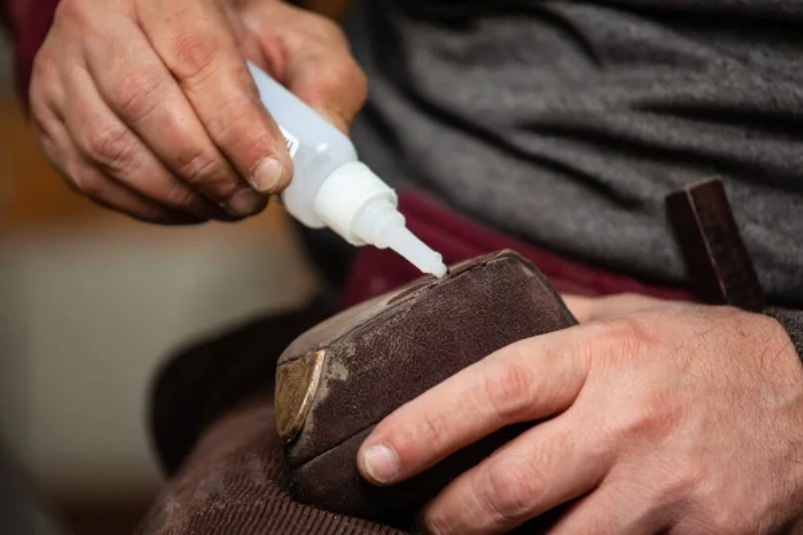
Q: Need to know how long the bottle nozzle located at (x=371, y=216) is before moving on. In meters, please.
A: 0.05
Q: What width must the gripper clear to close on the white plastic glue bottle located at (x=339, y=181), in meters?
A: 0.03
Q: Exceeds 0.05 meters in width: the brown leather strap?
A: no
Q: Can you tell whether the bottle nozzle located at (x=371, y=216) is broader than 0.05 meters?
A: no
